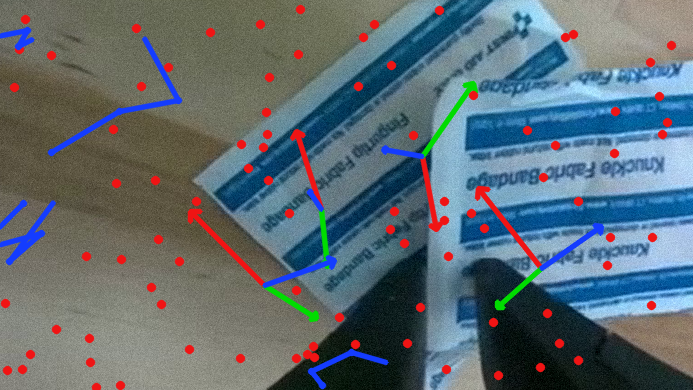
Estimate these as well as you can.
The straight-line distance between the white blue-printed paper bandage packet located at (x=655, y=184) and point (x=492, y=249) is 0.032 metres.
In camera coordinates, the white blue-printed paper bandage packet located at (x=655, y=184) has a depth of 0.102 metres.
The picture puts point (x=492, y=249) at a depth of 0.101 metres.
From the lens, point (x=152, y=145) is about 0.093 metres away.
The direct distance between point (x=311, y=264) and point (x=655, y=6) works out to 0.074 metres.
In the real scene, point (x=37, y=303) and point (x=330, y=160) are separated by 0.052 metres, point to point.
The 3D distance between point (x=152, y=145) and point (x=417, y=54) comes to 0.043 metres.
